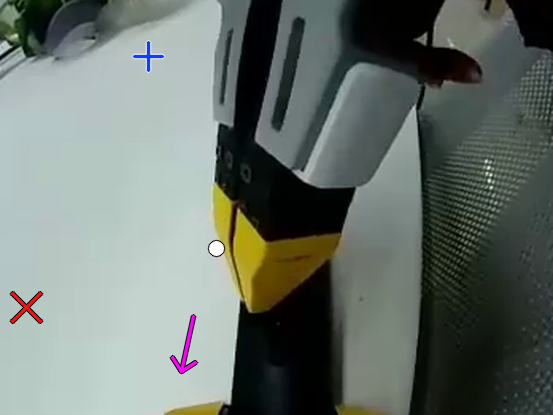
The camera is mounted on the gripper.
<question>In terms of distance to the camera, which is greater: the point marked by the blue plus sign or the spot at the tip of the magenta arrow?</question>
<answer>the point marked by the blue plus sign</answer>
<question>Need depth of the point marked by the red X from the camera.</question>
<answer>about 149 mm</answer>
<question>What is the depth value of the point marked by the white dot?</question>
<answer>about 174 mm</answer>
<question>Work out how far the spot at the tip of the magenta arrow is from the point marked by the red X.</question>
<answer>about 107 mm</answer>
